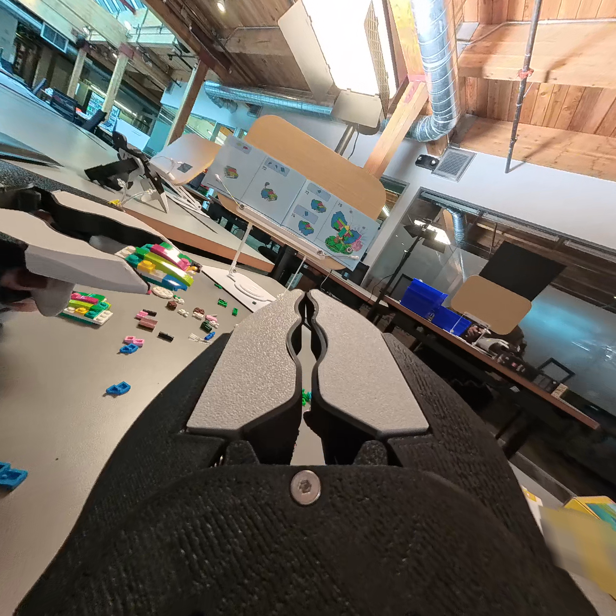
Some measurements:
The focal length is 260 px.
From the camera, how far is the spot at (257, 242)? 3.7 metres
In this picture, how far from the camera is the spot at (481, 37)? 2.5 metres
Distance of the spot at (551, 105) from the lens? 2.8 metres
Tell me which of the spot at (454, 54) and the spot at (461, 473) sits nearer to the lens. the spot at (461, 473)
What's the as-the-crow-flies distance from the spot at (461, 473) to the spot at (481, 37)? 3.9 metres
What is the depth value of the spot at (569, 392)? 2.9 metres
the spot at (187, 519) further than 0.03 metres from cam yes
